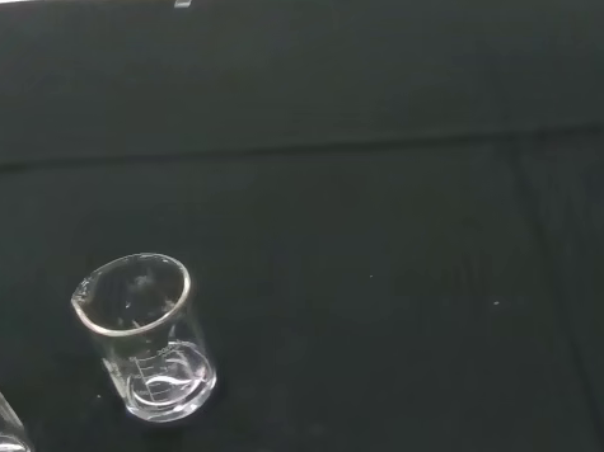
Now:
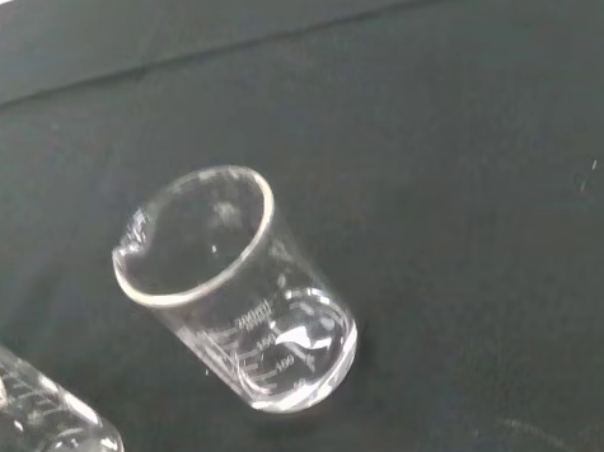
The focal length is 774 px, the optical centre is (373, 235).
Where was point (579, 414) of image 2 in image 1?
[357, 425]
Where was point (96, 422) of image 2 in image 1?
[20, 426]
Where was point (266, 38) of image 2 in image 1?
[137, 157]
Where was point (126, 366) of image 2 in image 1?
[28, 392]
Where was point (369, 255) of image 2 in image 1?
[223, 324]
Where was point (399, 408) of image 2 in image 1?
[244, 421]
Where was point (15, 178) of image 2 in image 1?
out of view
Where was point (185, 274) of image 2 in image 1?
[110, 323]
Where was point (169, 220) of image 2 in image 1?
[106, 285]
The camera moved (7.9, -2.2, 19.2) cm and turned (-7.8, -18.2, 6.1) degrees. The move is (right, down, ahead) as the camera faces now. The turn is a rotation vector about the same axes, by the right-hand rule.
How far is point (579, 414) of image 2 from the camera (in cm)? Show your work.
Same point in image 1: (357, 425)
Lens distortion: small
With the camera's turn undone = (357, 425) rotated by (7.8, 18.2, -6.1) degrees = (623, 309)
Disparity in y = 309 − 414 = -105 px
Pixels from centre = 309 − 235 = 74 px
Depth = (focal length × move down − pixels from centre × move ahead) / disparity = (774 × (-2.2) − 74 × 19.2) / (-105) = (-1702.8 − 1420.8) / (-105) = -3123.6 / (-105) = 29.7 cm
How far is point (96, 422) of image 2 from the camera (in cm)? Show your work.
Same point in image 1: (20, 426)
Lens distortion: small
With the camera's turn undone = (20, 426) rotated by (7.8, 18.2, -6.1) degrees = (306, 326)
Disparity in x = 306 − 96 = 210 px
Pixels from centre = 306 − 373 = -67 px
Depth = (focal length × move right − pixels from centre × move ahead) / disparity = (774 × 7.9 − (-67) × 19.2) / 210 = (6114.6 − (-1286.4)) / 210 = 7401 / 210 = 35.2 cm
